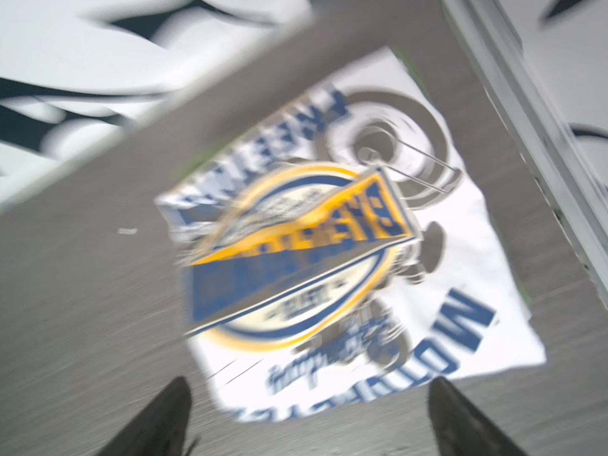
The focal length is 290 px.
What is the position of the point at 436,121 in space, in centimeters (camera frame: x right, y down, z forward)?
(9.5, -7.2, 20.2)

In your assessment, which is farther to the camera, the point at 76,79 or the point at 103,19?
the point at 76,79

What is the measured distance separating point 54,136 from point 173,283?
0.229 metres

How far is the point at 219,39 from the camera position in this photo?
1.043ft

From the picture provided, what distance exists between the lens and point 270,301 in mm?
211

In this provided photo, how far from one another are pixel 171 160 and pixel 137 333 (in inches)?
7.47

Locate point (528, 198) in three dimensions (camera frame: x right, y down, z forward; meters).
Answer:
(0.196, -0.024, 0.240)

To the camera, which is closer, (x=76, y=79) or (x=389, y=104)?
(x=389, y=104)

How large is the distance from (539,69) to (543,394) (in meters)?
0.257

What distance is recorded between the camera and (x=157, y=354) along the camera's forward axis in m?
0.321

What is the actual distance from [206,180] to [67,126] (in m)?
0.228

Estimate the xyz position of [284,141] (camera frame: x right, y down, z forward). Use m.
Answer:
(-0.016, -0.066, 0.235)

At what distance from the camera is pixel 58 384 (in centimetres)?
35.4

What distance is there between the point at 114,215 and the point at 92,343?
143 mm

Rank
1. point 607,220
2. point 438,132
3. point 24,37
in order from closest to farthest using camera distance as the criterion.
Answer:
point 438,132, point 607,220, point 24,37

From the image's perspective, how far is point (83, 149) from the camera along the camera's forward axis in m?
0.385

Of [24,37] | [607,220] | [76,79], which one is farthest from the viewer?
[76,79]

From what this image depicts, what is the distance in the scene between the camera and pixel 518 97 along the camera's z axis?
0.252 m

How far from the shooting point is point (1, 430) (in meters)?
0.371

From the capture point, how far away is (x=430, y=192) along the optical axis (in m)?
0.202

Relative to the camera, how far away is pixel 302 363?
21.3 cm

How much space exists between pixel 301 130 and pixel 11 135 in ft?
1.143

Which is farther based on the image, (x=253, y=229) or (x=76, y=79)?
(x=76, y=79)
